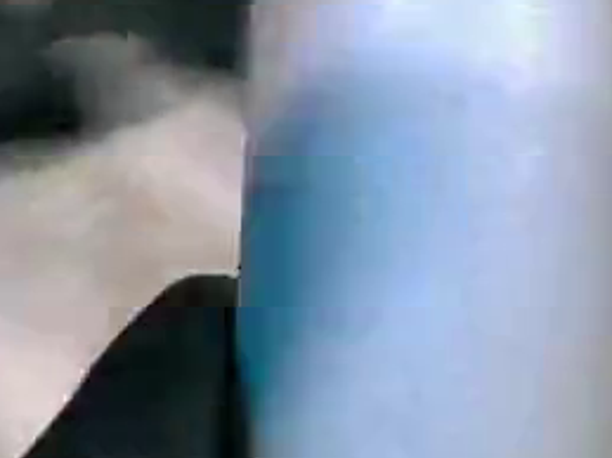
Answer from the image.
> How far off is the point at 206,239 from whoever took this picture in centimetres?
47.8
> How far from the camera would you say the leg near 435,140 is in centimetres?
8.7
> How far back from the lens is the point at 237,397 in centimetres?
9.1
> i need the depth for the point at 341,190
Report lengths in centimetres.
8.8
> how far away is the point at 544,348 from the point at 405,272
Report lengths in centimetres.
1.4
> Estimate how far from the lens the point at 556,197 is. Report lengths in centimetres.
8.7
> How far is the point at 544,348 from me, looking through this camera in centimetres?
8.3
